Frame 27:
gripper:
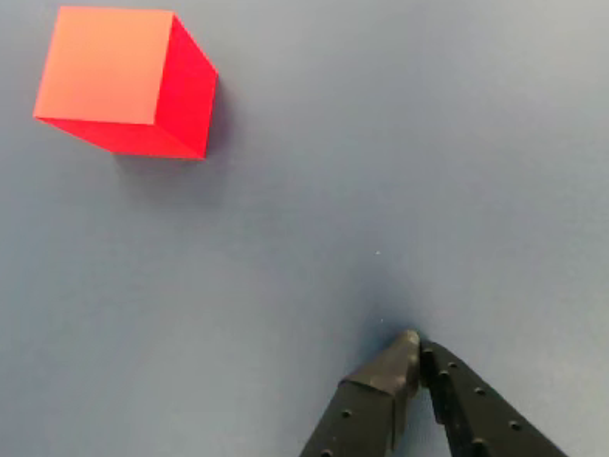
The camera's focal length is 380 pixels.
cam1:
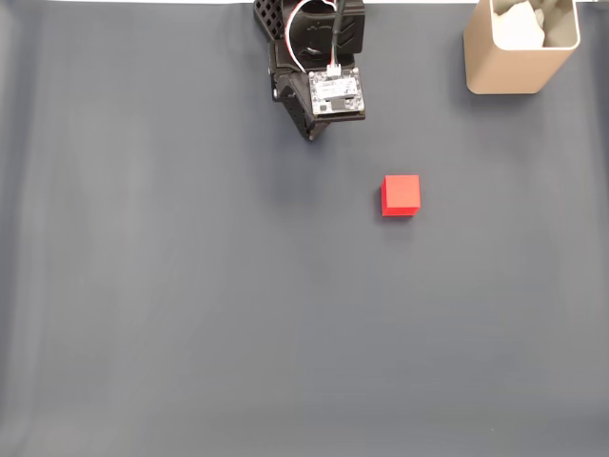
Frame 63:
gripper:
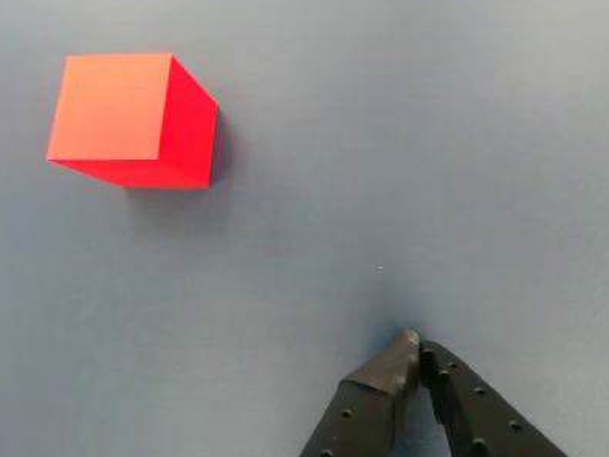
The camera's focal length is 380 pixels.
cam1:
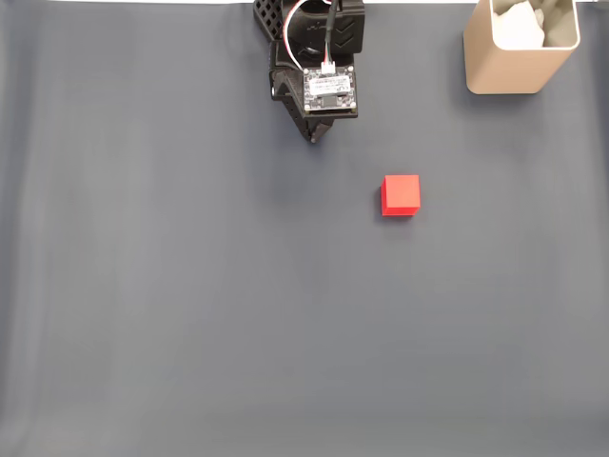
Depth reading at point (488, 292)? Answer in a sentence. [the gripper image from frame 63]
The depth at point (488, 292) is 134 millimeters.
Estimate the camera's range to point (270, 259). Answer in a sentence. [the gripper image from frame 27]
Judging by eye, point (270, 259) is 148 millimeters from the camera.
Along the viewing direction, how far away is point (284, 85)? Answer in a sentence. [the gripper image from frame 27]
Measured from the camera, point (284, 85) is 154 millimeters away.
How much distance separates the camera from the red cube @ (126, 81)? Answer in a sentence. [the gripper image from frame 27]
The distance from the camera to the red cube @ (126, 81) comes out to 125 millimeters.
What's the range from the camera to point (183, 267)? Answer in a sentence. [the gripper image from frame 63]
The picture puts point (183, 267) at a depth of 154 millimeters.
